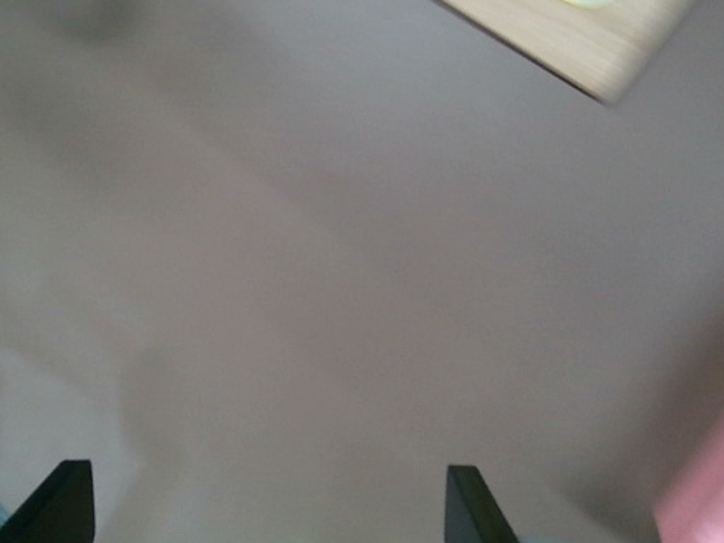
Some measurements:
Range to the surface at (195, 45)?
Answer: 26.3 in
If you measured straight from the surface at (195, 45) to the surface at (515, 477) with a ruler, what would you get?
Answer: 23.4 in
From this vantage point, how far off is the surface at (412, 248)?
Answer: 25.3 in
